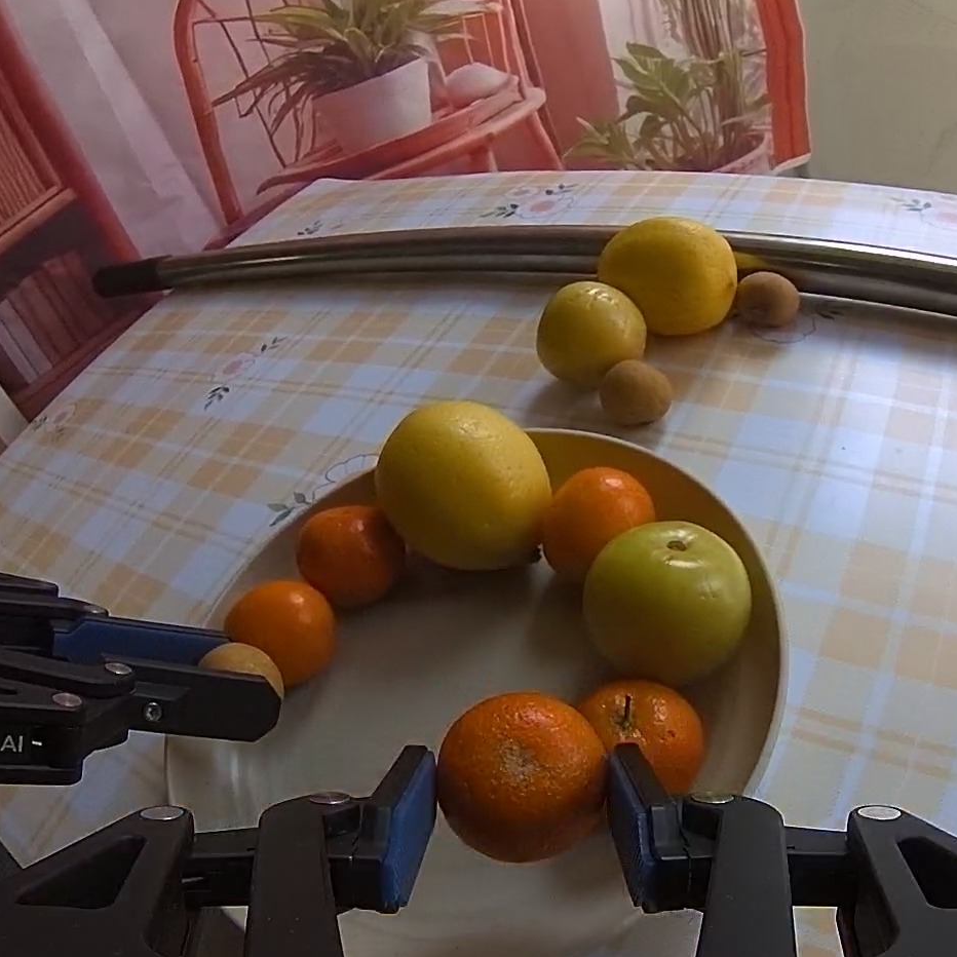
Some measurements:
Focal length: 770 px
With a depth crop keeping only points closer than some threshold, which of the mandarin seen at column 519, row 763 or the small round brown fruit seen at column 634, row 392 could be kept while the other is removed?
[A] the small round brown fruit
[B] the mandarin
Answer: [B]
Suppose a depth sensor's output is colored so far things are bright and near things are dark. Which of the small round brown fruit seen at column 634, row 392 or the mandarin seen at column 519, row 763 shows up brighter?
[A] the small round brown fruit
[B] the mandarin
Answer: [A]
